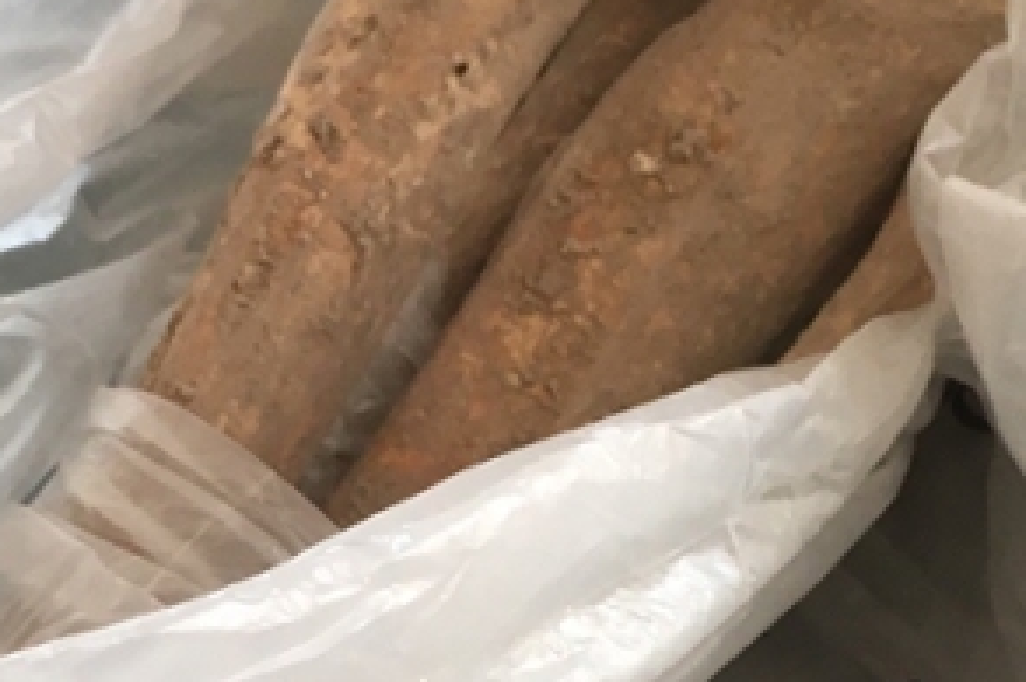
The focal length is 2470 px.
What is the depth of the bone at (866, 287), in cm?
43.5
